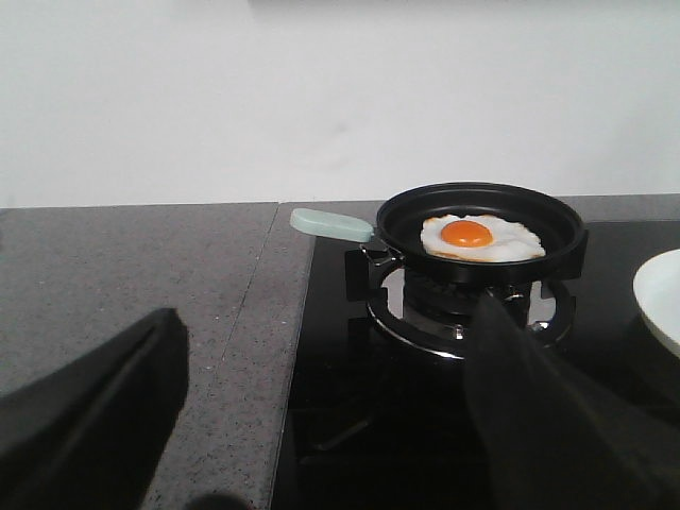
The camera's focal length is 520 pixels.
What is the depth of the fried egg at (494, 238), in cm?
42.7
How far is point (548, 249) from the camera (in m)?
0.441
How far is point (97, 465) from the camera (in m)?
0.079
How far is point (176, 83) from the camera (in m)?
0.669
